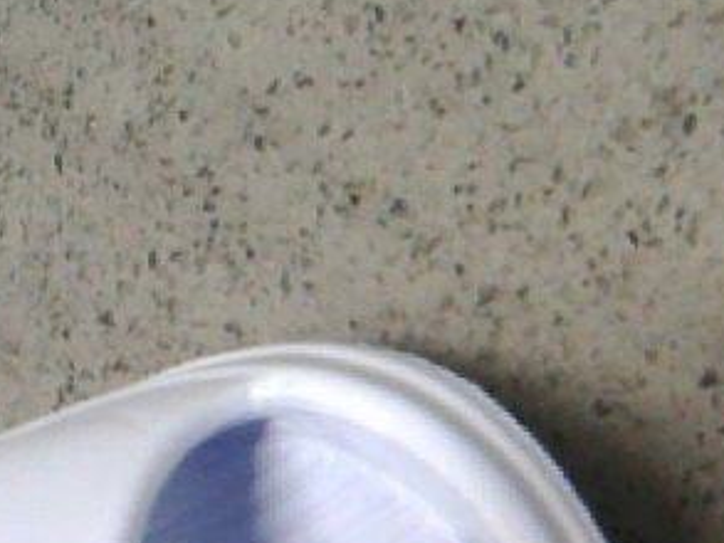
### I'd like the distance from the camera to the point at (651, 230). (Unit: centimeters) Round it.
The camera is 15 cm from the point at (651, 230).

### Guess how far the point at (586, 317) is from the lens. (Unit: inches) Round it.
Looks like 6 in.

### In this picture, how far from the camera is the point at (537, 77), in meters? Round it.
0.17 m from the camera.

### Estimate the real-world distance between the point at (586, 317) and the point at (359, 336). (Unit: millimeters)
I get 35 mm.

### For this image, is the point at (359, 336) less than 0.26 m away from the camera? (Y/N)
Y

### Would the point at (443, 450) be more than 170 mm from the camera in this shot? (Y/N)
N

